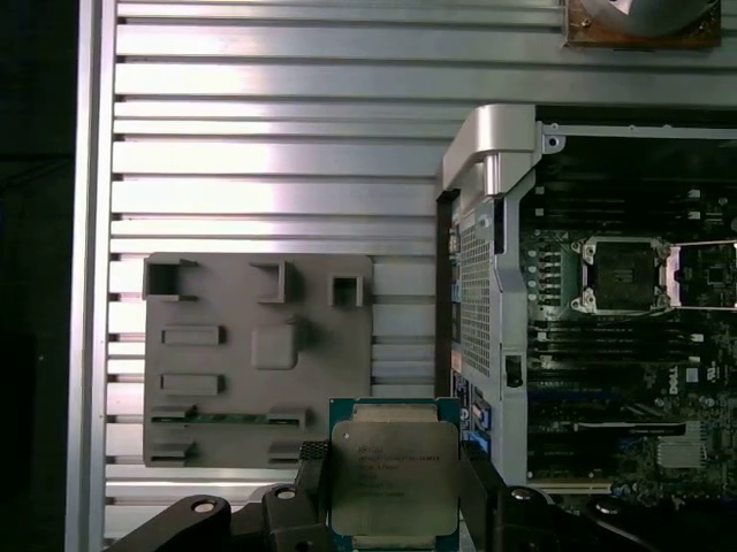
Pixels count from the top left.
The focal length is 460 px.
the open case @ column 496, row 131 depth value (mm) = 286
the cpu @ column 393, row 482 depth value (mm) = 150
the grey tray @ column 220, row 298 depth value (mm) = 443
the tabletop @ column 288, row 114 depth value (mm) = 457
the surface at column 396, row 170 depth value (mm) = 456
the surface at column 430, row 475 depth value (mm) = 150
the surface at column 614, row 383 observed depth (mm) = 433
